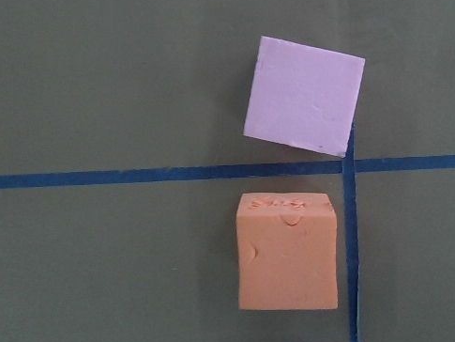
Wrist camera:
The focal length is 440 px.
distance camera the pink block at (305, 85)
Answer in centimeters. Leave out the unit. 25.6
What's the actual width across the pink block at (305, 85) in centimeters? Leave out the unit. 6.1
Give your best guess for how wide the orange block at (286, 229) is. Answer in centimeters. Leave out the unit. 5.8
